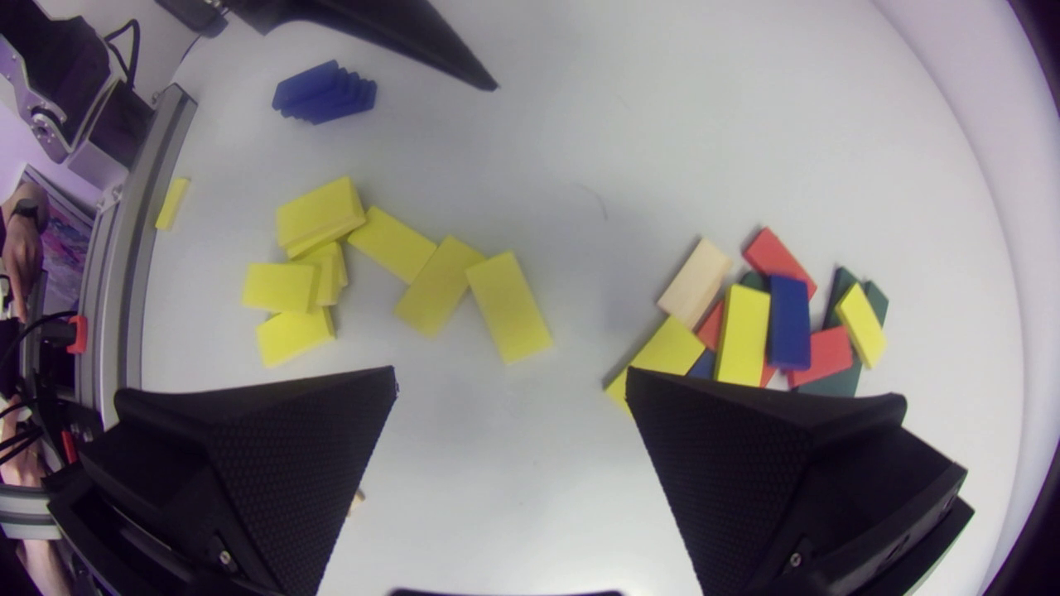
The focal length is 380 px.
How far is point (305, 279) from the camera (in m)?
0.143
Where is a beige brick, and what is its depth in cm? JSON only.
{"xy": [696, 283], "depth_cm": 14.9}
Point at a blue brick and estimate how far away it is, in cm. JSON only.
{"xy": [788, 322], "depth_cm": 12.9}
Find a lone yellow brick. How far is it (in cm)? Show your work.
Location: (507, 307)
Endpoints: (486, 259), (529, 355)
Span in pixels = sqrt((529 - 486)**2 + (355 - 259)**2) = 105 px
Actual span ~ 4.2 cm
Depth = focal length * actual span / span in pixels = 380 * 4.2 / 105 = 15.2 cm
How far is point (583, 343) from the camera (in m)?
0.150
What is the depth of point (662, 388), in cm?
8.3
